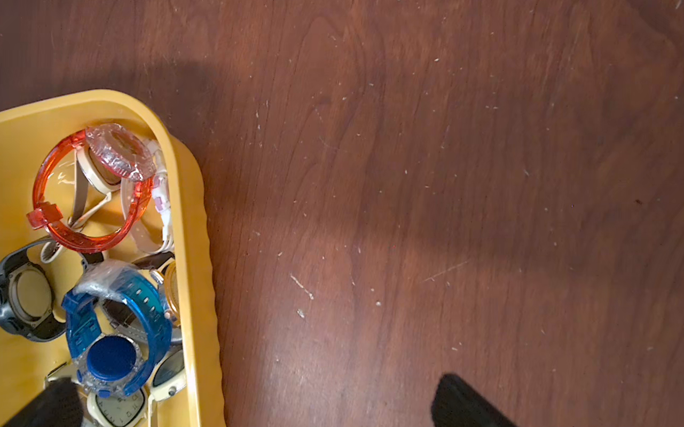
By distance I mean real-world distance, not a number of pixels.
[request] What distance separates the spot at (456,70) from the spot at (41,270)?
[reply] 29.5 centimetres.
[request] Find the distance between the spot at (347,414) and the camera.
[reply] 22.7 centimetres.
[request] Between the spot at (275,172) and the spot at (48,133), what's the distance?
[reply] 13.9 centimetres.
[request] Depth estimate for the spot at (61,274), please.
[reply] 21.8 centimetres.
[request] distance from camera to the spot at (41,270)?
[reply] 21.2 centimetres.
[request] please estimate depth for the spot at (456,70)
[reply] 22.8 centimetres.
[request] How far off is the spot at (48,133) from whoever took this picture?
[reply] 17.9 centimetres.
